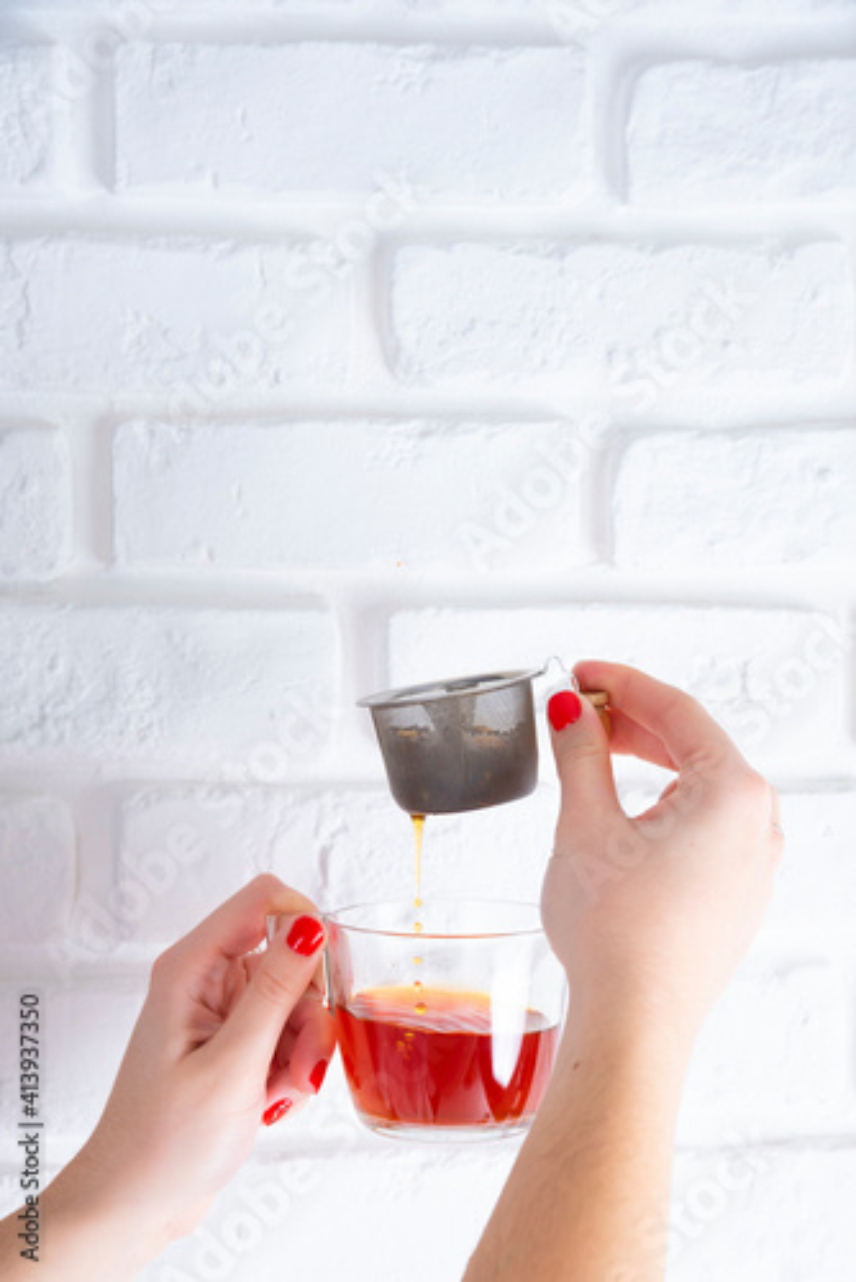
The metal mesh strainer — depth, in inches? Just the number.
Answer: 31.7
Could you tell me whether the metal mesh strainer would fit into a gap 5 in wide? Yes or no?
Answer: Yes
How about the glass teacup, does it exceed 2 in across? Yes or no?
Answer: Yes
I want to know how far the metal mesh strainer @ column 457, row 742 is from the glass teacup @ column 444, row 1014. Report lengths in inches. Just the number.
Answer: 4.0
